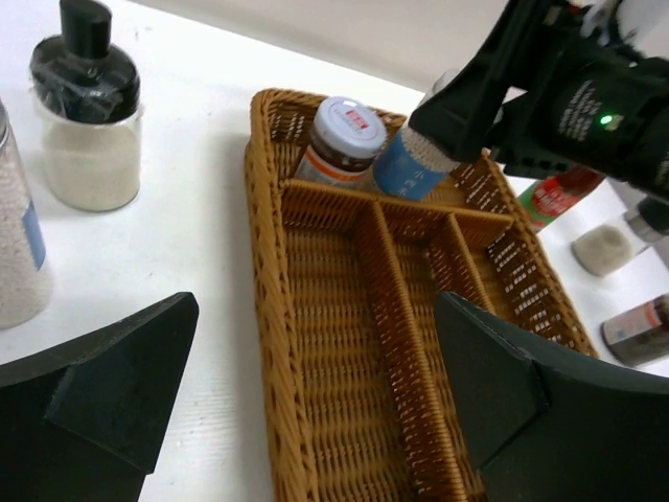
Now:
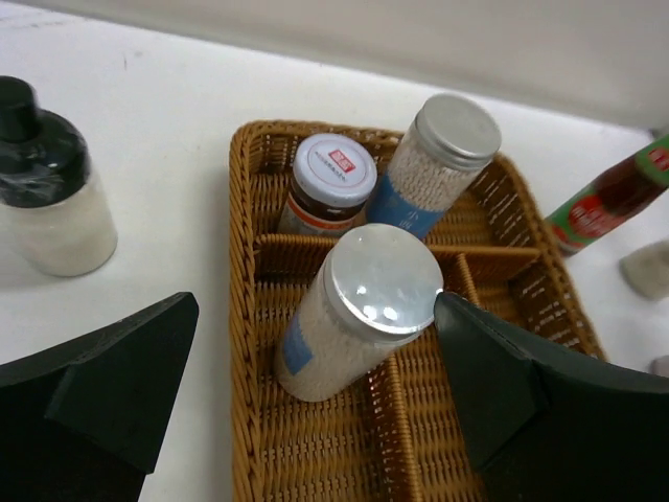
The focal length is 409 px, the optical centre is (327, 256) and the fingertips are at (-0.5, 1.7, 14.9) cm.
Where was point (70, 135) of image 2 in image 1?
[129, 65]
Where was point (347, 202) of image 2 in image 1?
[362, 153]
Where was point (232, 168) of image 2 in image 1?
[254, 123]
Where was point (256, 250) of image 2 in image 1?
[280, 193]
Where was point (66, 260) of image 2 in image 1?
[97, 192]
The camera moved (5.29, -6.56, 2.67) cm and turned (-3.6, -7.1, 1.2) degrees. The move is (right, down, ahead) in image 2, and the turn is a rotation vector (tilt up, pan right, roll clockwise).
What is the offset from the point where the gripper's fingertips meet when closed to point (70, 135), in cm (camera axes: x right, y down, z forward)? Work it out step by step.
Match in image 1: (129, 65)
Lens distortion: small
Corrected for the turn = (129, 65) rotated by (3.6, 7.1, -1.2) degrees = (179, 47)
Parallax in x = 179 - 70 = 109 px
Pixels from centre = 179 - 327 = -148 px
Depth = (focal length * move right - pixels from centre * move ahead) / parallax = (409 * 5.29 - (-148) * 2.67) / 109 = (2163.61 - (-395.16)) / 109 = 2558.77 / 109 = 23.5 cm
Right of the camera ~ -14.9 cm
Down from the camera ~ -7.1 cm
From the fingertips = (right, down, depth) - fingertips = (-14.9, -7.1, 23.5) - (-0.5, 1.7, 14.9) = (-14.4, -8.8, 8.6) cm
Would closing now pinch that exact spot? no
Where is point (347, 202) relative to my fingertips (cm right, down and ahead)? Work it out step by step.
Match in image 1: (362, 153)
Lens distortion: small
Corrected for the turn = (362, 153) rotated by (3.6, 7.1, -1.2) degrees = (412, 122)
Parallax in y = 122 - 202 = -80 px
Pixels from centre = 122 - 256 = -134 px
Depth = (focal length * move down - pixels from centre * move ahead) / parallax = (409 * (-6.56) - (-134) * 2.67) / (-80) = (-2683.04 - (-357.78)) / (-80) = -2325.26 / (-80) = 29.1 cm
Right of the camera = (x - centre x) * depth / focal length = (347 - 327) * 29.1 / 409 = 1.4 cm
Down from the camera = (y - centre y) * depth / focal length = (202 - 256) * 29.1 / 409 = -3.8 cm
From the fingertips = (right, down, depth) - fingertips = (1.4, -3.8, 29.1) - (-0.5, 1.7, 14.9) = (1.9, -5.5, 14.2) cm
Would closing now pinch that exact spot? no
